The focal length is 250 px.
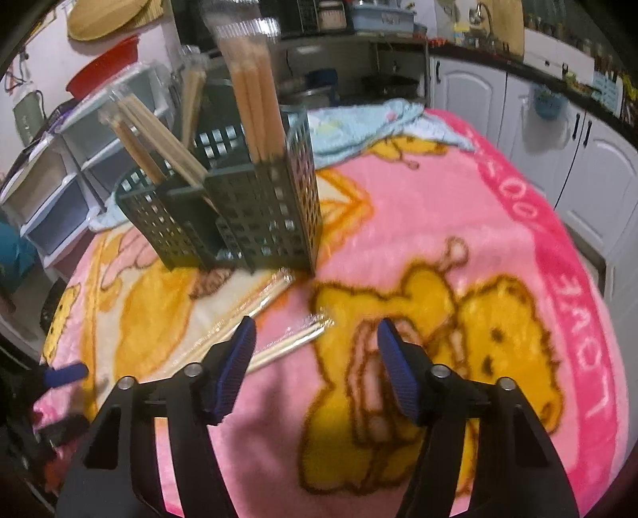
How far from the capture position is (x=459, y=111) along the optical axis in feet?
3.049

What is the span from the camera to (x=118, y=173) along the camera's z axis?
54.1 cm

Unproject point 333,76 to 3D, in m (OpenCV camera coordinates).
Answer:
(0.073, -0.799, 0.837)

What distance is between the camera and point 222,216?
0.558 feet

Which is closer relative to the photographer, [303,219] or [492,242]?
[303,219]

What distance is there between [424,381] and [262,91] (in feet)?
0.415

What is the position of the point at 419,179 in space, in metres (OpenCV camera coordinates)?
(0.129, -0.103, 0.276)

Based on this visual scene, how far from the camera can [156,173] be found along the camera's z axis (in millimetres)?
145

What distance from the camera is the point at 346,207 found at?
25.8cm

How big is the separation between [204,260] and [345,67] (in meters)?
1.359

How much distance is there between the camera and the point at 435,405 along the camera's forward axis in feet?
0.200

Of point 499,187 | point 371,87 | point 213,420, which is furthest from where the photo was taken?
point 371,87

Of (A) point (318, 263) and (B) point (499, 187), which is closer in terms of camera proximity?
(A) point (318, 263)

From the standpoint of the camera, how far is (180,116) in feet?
0.560

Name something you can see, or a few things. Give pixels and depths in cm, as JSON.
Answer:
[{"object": "crumpled light blue cloth", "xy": [367, 123], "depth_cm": 36.6}, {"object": "dark green perforated utensil caddy", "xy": [239, 215], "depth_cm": 17.0}, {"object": "pink cartoon blanket", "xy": [458, 222], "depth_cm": 21.9}]

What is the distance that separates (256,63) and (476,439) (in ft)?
0.759

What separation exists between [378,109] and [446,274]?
446 millimetres

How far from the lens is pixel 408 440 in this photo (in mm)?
115
